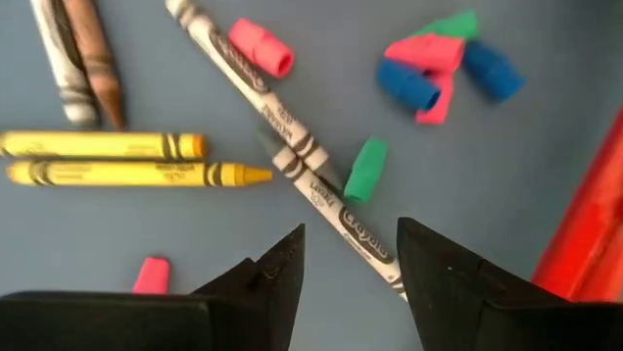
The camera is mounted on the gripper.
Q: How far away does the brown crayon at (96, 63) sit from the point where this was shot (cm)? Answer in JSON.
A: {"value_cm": 10.8}
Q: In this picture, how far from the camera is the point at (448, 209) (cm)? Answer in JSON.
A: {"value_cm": 12.5}
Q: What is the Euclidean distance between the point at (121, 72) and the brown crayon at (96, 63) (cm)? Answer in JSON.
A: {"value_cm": 0.9}
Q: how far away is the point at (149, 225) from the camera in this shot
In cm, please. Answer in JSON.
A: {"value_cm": 12.2}
